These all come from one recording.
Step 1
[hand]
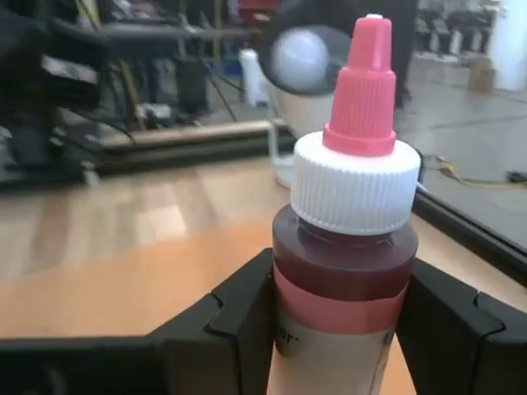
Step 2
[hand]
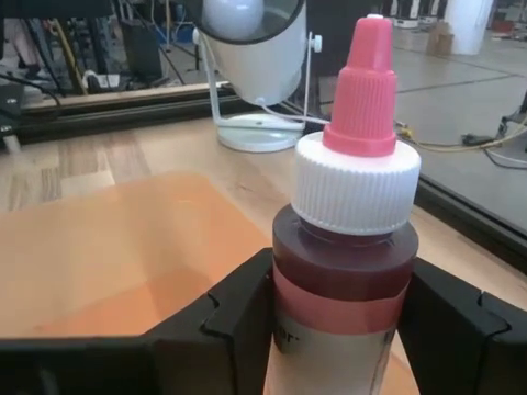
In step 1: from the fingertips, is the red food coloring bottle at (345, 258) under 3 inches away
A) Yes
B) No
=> A) Yes
